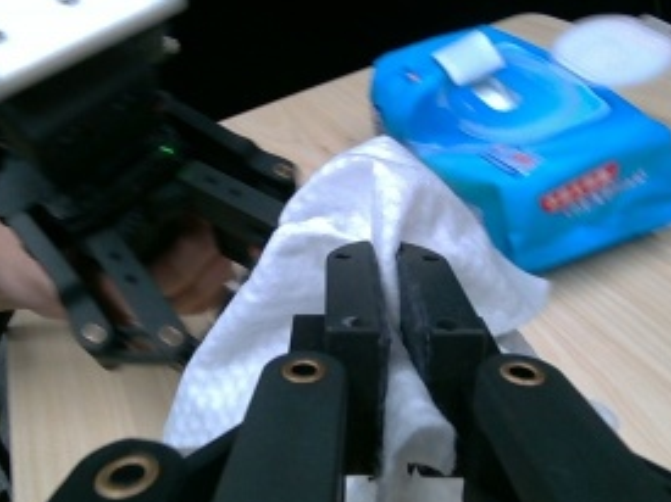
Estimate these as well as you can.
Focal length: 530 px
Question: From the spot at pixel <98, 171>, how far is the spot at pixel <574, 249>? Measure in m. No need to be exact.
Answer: 0.24

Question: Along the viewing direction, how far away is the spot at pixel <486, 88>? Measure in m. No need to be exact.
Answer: 0.36

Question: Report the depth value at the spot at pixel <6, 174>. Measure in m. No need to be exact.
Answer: 0.17

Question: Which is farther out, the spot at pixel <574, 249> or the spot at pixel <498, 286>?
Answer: spot at pixel <574, 249>

